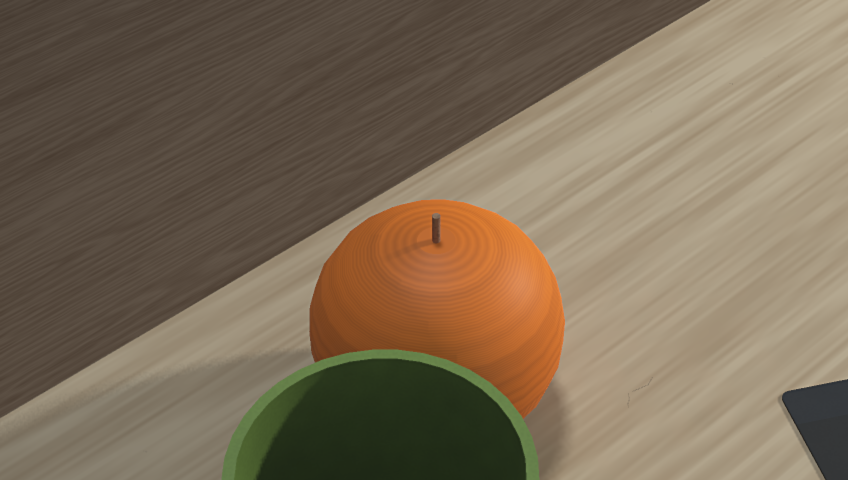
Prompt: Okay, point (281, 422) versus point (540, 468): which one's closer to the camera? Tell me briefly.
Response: Going with point (281, 422).

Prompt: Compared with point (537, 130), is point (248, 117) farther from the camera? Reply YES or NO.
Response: YES

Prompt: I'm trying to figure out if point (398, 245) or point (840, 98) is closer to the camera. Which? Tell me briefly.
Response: Pretty sure it's point (398, 245).

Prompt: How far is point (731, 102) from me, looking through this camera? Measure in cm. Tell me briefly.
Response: Somewhere near 57.9 centimeters.

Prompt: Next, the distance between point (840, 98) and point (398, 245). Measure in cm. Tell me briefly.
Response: Around 25.7 centimeters, point to point.

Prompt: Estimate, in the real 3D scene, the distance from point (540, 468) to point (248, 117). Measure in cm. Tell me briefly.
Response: Somewhere around 140.0 centimeters.

